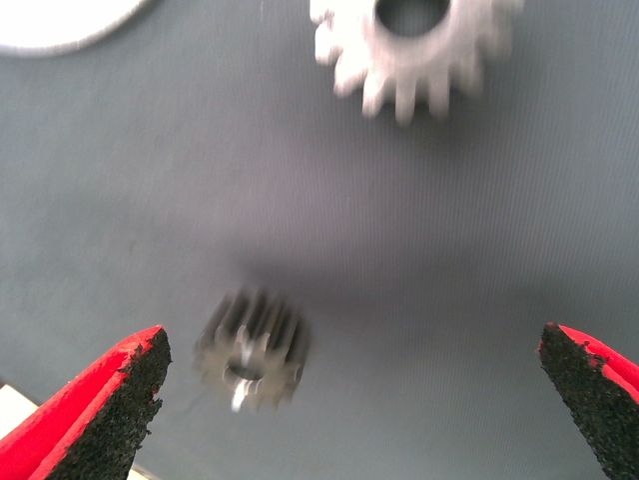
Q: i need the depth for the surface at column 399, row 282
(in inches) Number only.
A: 5.5
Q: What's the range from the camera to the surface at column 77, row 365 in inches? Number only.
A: 7.7
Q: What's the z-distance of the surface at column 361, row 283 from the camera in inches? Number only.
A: 5.6
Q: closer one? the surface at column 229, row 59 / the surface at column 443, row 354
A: surface at column 229, row 59
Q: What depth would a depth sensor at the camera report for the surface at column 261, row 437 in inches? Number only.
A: 8.1
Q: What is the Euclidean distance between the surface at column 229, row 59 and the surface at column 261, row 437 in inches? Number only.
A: 7.2
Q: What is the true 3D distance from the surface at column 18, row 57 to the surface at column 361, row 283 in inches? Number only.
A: 5.2
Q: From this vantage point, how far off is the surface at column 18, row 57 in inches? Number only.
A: 4.7
